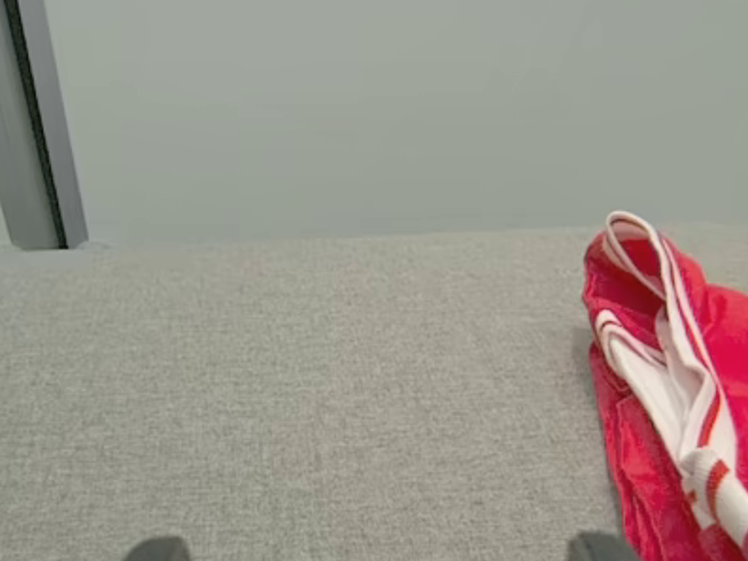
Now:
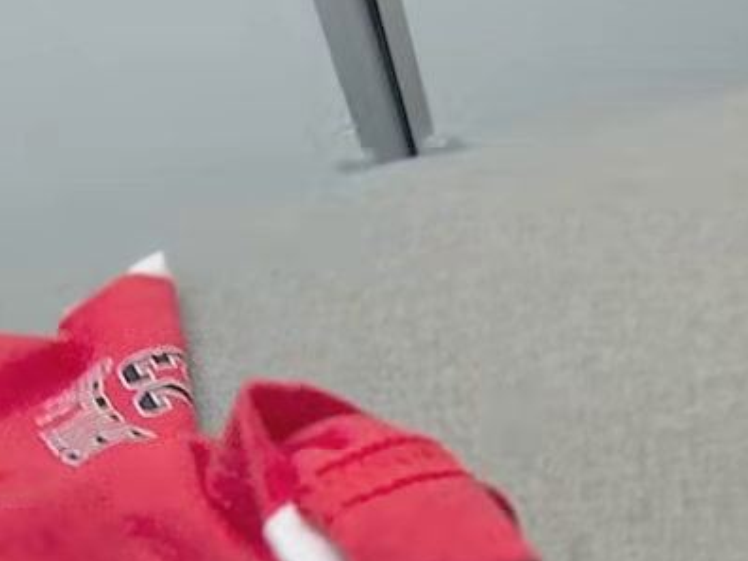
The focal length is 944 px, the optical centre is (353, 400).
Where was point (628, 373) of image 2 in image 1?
[264, 442]
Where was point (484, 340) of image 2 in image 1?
[131, 408]
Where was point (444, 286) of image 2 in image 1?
[93, 358]
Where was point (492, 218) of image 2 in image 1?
[143, 305]
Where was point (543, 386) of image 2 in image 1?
[186, 450]
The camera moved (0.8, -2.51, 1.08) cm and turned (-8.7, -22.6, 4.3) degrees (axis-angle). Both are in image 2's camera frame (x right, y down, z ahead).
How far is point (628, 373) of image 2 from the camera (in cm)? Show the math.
In image 1: (264, 442)
Lens distortion: small
With the camera's turn undone = (264, 442) rotated by (8.7, 22.6, -4.3) degrees = (644, 287)
Shift in y = 287 - 373 = -86 px
Pixels from centre = 287 - 400 = -113 px
Depth = (focal length * move down - pixels from centre * move ahead) / shift = (944 * (-2.51) - (-113) * 1.08) / (-86) = (-2369.44 - (-122.04)) / (-86) = -2247.4 / (-86) = 26.1 cm
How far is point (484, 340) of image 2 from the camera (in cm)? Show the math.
In image 1: (131, 408)
Lens distortion: small
With the camera's turn undone = (131, 408) rotated by (8.7, 22.6, -4.3) degrees = (504, 265)
Shift in y = 265 - 340 = -75 px
Pixels from centre = 265 - 400 = -135 px
Depth = (focal length * move down - pixels from centre * move ahead) / shift = (944 * (-2.51) - (-135) * 1.08) / (-75) = (-2369.44 - (-145.8)) / (-75) = -2223.64 / (-75) = 29.6 cm
